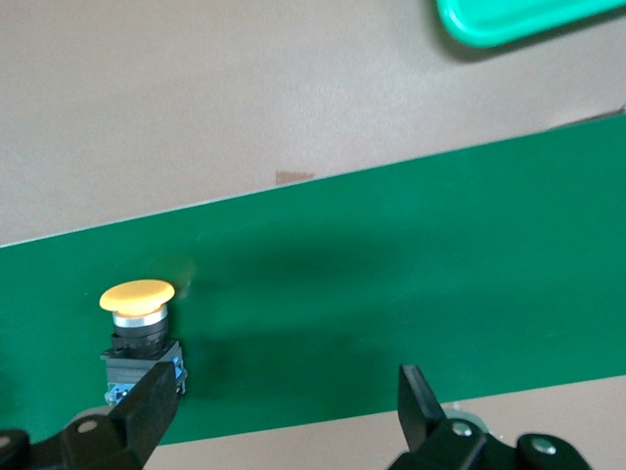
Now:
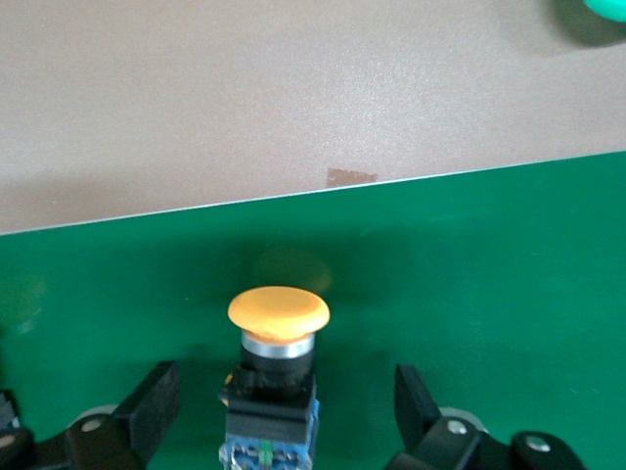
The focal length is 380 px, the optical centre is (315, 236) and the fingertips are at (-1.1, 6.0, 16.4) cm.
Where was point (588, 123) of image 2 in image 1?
[473, 122]
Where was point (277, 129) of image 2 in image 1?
[233, 144]
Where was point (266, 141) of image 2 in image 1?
[226, 154]
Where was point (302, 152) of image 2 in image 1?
[254, 160]
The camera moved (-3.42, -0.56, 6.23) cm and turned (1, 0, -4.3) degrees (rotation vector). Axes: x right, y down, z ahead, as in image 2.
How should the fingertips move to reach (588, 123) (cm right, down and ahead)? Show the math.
Same point in image 1: (473, 122)
Lens distortion: small
Without the rotation = (473, 122) rotated by (-1, 0, 4.3) degrees = (480, 141)
Parallax in x = 480 − 588 = -108 px
Pixels from centre = 480 − 315 = 165 px
Depth = (focal length × move right − pixels from centre × move ahead) ÷ parallax = (380 × (-3.42) − 165 × 6.23) ÷ (-108) = (-1299.6 − 1027.95) ÷ (-108) = -2327.55 ÷ (-108) = 21.6 cm
Right of the camera ≈ 15.7 cm
Down from the camera ≈ -6.5 cm
Offset = (right, down, depth) − fingertips = (15.7, -6.5, 21.6) − (-1.1, 6.0, 16.4) = (16.8, -12.5, 5.2) cm
Between the fingers? no
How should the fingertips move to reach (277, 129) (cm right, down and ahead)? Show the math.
Same point in image 1: (233, 144)
Lens distortion: small
Without the rotation = (233, 144) rotated by (-1, 0, 4.3) degrees = (240, 145)
Parallax in x = 240 − 277 = -37 px
Pixels from centre = 240 − 315 = -75 px
Depth = (focal length × move right − pixels from centre × move ahead) ÷ parallax = (380 × (-3.42) − (-75) × 6.23) ÷ (-37) = (-1299.6 − (-467.25)) ÷ (-37) = -832.35 ÷ (-37) = 22.5 cm
Right of the camera = (x − centre x) × depth ÷ focal length = (277 − 315) × 22.5 ÷ 380 = -2.2 cm
Down from the camera = (y − centre y) × depth ÷ focal length = (129 − 236) × 22.5 ÷ 380 = -6.3 cm
Offset = (right, down, depth) − fingertips = (-2.2, -6.3, 22.5) − (-1.1, 6.0, 16.4) = (-1.1, -12.3, 6.1) cm
Between the fingers? no
